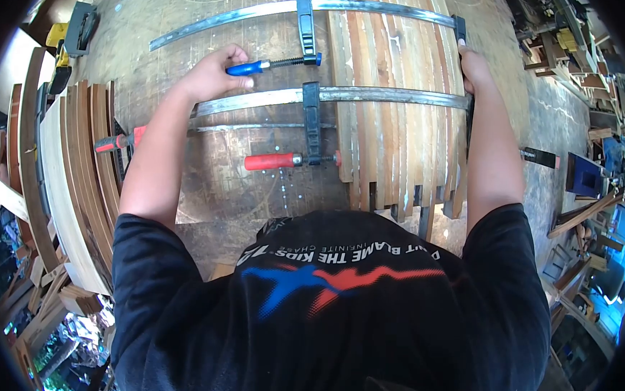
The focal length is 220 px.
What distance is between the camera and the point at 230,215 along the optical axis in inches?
19.81

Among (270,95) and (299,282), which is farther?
(270,95)

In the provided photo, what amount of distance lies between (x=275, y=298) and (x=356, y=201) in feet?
0.842

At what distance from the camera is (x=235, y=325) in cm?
16.2

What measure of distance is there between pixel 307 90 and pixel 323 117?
0.113 metres

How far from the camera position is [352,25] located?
1.041 feet

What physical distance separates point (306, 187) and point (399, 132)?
22.9 centimetres

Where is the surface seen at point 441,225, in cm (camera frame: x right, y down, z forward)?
(101.0, 23.1, 150.6)

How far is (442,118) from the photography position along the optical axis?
1.191 ft

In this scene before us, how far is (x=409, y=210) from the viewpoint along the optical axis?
0.414m

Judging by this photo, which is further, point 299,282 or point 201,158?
point 201,158

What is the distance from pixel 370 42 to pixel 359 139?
191 mm

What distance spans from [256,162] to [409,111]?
0.983ft

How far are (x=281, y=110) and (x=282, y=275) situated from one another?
34.8 centimetres

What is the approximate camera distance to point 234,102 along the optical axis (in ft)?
1.143

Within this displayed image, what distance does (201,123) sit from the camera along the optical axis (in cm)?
44.2

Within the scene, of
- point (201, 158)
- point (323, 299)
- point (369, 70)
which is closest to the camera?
point (323, 299)

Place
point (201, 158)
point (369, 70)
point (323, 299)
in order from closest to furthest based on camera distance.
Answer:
point (323, 299) → point (369, 70) → point (201, 158)

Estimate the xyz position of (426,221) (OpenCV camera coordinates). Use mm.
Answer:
(247, 55, 430)

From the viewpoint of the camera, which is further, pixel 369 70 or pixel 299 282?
pixel 369 70

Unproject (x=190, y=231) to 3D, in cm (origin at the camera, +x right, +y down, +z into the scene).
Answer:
(-89.1, 26.1, 142.3)

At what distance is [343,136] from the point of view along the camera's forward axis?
37.5 centimetres

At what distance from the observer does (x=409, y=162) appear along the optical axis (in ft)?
1.277
